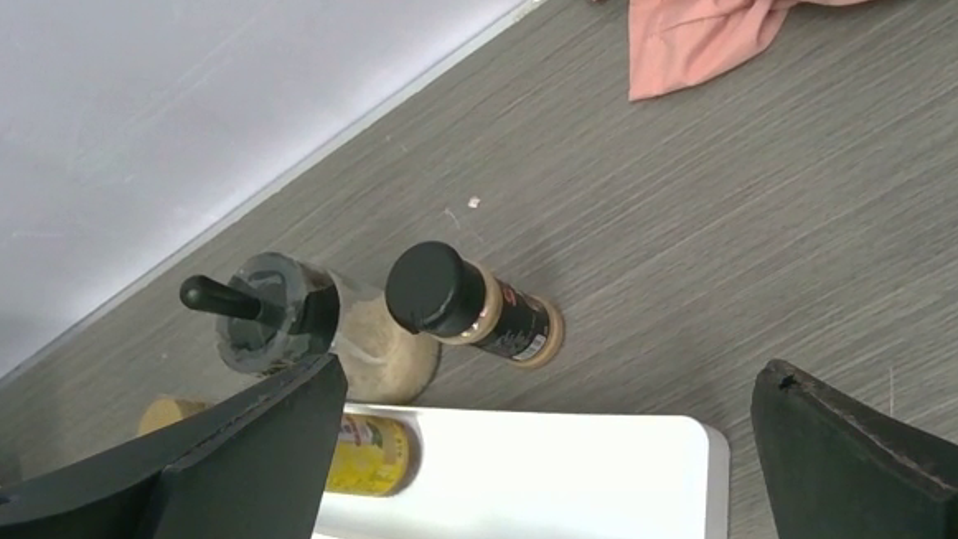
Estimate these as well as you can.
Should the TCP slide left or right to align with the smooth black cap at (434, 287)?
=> Left
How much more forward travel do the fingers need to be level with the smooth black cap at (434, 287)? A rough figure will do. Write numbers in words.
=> Eleven centimetres
